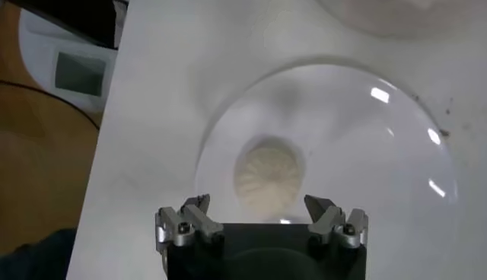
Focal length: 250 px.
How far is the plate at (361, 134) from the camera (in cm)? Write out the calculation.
Actual span ~ 31.3 cm
Edges: (218, 118), (456, 209)
Span in the image = sqrt((456 - 218)**2 + (209 - 118)**2) = 255 px
Depth = focal length * actual span / span in the image = 250 * 31.3 / 255 = 30.7 cm
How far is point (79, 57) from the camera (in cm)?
86.5
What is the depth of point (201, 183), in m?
0.309
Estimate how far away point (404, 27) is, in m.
0.335
